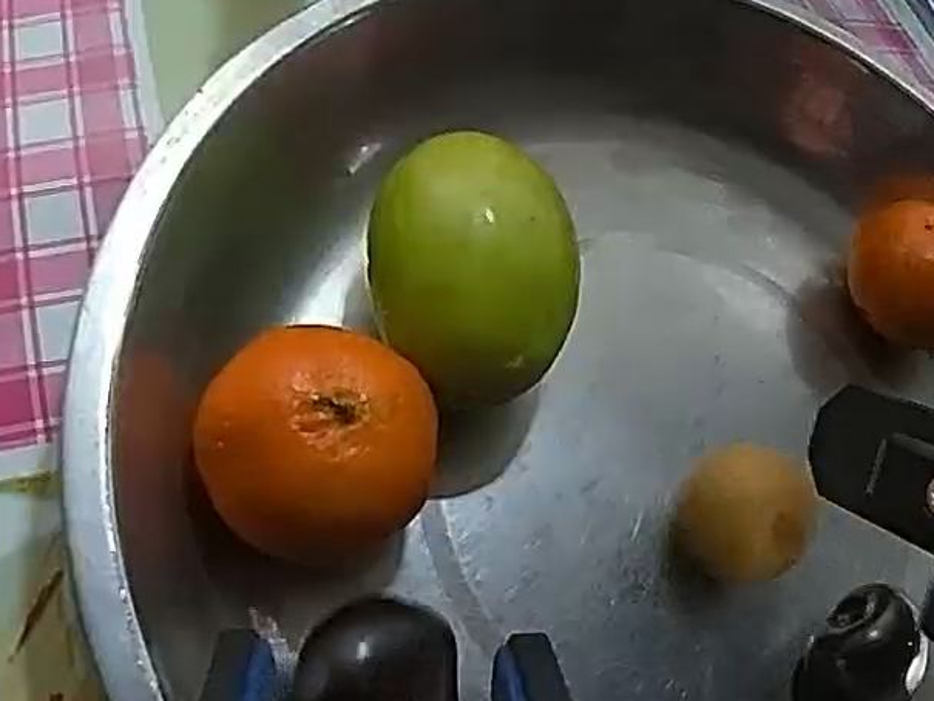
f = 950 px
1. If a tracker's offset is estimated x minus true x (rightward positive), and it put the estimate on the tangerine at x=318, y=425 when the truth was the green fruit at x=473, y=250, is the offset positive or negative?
Negative.
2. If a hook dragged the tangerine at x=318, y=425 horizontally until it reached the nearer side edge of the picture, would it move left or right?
Left.
